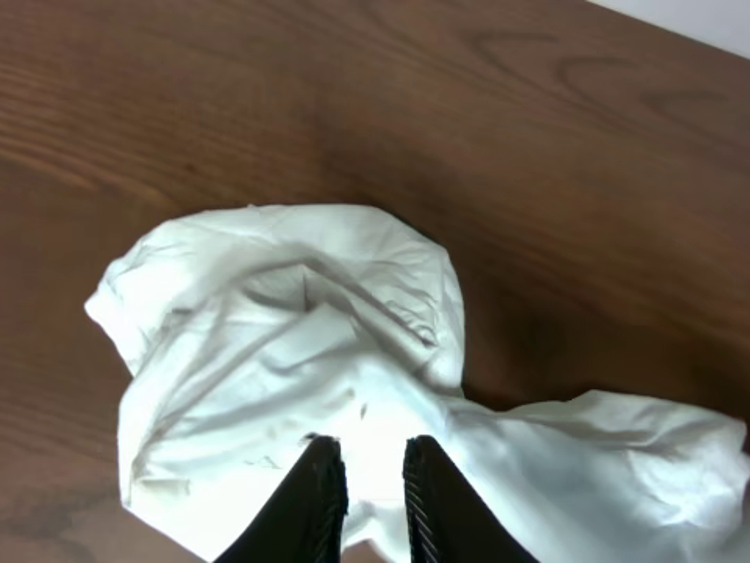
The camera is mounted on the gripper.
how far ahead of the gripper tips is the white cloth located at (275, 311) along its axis That'd be 171 mm.
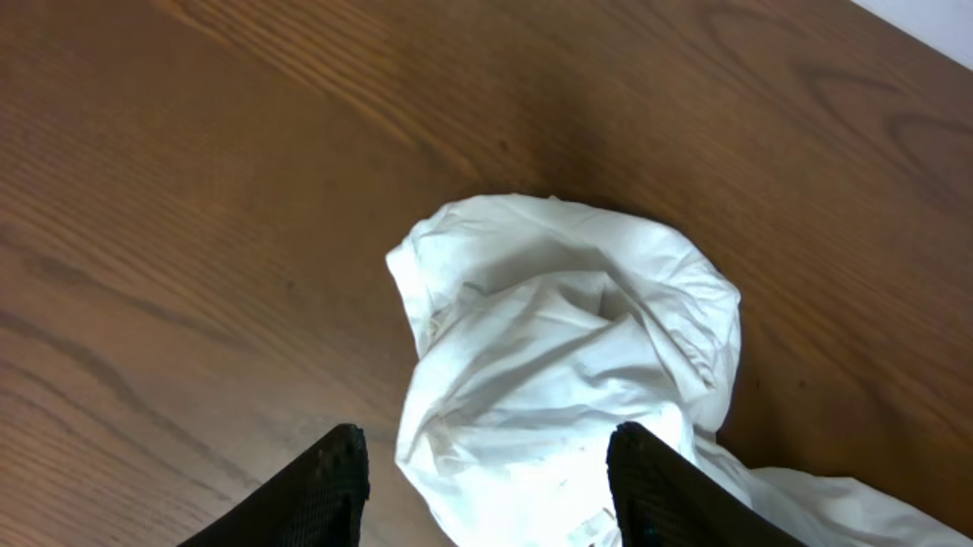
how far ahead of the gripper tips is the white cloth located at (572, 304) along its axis That'd be 164 mm.
